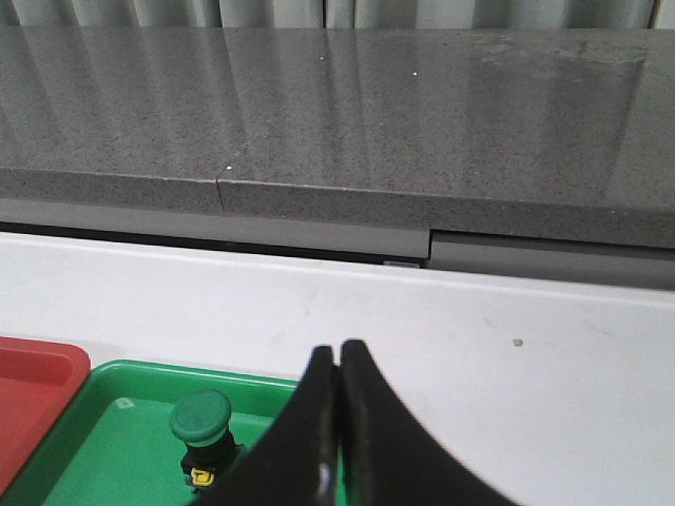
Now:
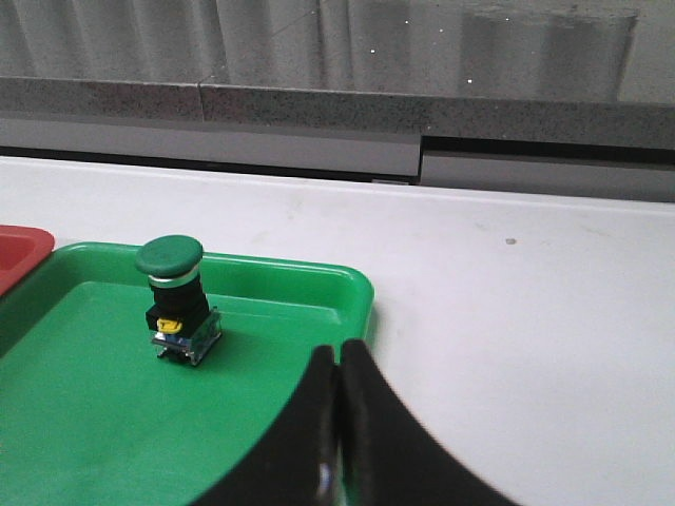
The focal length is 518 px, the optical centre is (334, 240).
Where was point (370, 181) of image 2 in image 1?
[382, 263]
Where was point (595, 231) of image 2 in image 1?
[599, 328]
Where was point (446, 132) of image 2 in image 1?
[455, 227]
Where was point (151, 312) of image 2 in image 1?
[185, 461]
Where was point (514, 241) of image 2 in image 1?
[521, 343]
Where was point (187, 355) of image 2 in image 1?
hidden
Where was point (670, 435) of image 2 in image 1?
out of view
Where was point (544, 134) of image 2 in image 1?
[550, 231]
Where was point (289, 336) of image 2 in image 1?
hidden
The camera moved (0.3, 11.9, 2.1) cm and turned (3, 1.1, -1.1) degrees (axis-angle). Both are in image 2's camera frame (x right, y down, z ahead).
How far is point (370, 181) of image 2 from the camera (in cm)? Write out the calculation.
Same point in image 1: (382, 263)
Lens distortion: small
Corrected for the turn = (382, 263) rotated by (-3, -1.1, 1.1) degrees = (371, 291)
Parallax in y = 291 − 181 = 110 px
Pixels from centre = 291 − 240 = 51 px
Depth = (focal length × move down − pixels from centre × move ahead) / parallax = (518 × 11.9 − 51 × 2.1) / 110 = (6164.2 − 107.1) / 110 = 6057.1 / 110 = 55.1 cm
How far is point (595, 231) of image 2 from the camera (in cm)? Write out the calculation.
Same point in image 1: (599, 328)
Lens distortion: small
Corrected for the turn = (599, 328) rotated by (-3, -1.1, 1.1) degrees = (587, 360)
Parallax in y = 360 − 231 = 129 px
Pixels from centre = 360 − 240 = 120 px
Depth = (focal length × move down − pixels from centre × move ahead) / parallax = (518 × 11.9 − 120 × 2.1) / 129 = (6164.2 − 252) / 129 = 5912.2 / 129 = 45.8 cm
